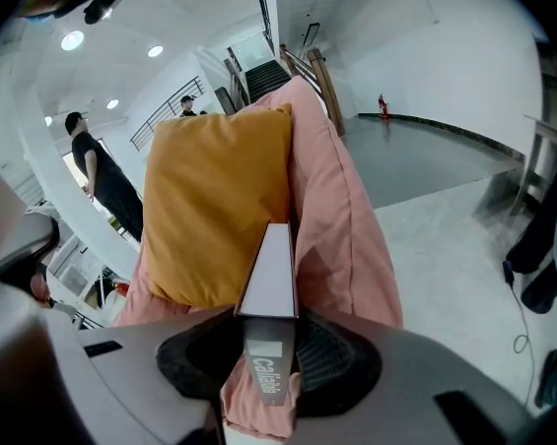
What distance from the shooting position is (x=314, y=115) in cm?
25.1

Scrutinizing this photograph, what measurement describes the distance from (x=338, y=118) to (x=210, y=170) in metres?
2.26

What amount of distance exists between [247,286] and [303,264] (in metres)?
0.12

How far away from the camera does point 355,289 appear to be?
13.7 centimetres

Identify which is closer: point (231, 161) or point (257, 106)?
point (231, 161)

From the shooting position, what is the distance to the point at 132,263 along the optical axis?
3.188 ft

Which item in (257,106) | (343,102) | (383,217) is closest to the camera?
(257,106)

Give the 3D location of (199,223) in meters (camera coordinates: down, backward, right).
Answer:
(0.002, -0.262, -0.150)

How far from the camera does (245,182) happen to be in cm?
25.9

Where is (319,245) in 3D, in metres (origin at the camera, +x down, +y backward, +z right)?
(0.030, -0.188, 0.054)

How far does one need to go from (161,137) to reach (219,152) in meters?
0.17

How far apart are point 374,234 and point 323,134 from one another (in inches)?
7.27

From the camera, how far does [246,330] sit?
0.07 metres

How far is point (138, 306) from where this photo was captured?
0.26 meters

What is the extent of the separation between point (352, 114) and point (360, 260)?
15.302 ft

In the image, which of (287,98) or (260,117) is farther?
(287,98)

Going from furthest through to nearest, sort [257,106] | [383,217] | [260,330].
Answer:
[383,217] > [257,106] > [260,330]

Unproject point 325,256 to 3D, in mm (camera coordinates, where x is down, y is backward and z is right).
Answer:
(41, -175, 58)

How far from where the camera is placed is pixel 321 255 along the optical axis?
0.589ft

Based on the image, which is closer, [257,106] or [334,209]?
[334,209]

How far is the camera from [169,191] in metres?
0.25

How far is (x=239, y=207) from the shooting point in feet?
0.87

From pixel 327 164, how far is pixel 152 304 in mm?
519
